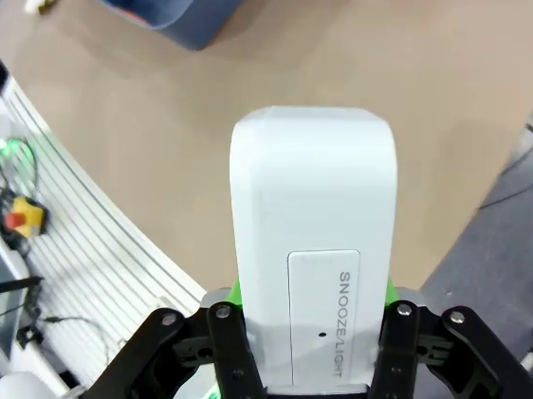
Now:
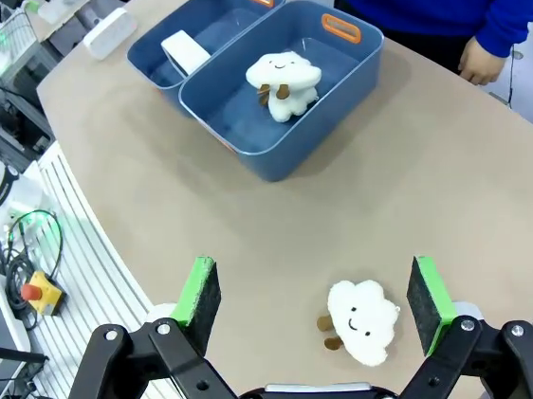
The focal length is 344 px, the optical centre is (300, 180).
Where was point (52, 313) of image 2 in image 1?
[39, 233]
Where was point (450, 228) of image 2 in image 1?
[389, 75]
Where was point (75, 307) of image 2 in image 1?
[57, 221]
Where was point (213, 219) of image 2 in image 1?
[147, 100]
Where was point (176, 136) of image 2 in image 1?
[107, 29]
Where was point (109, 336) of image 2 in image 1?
on the gripper
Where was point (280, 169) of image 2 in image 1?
[198, 36]
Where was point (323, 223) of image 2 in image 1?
[251, 83]
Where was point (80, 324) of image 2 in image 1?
[65, 237]
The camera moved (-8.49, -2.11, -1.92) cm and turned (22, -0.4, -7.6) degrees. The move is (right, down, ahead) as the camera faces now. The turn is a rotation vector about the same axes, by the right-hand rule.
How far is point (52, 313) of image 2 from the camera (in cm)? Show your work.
In image 1: (39, 233)
Lens distortion: too large to triangulate
Estimated depth ≈ 60.4 cm
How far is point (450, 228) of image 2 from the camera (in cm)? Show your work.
In image 1: (389, 75)
Lens distortion: too large to triangulate
Estimated depth ≈ 42.4 cm
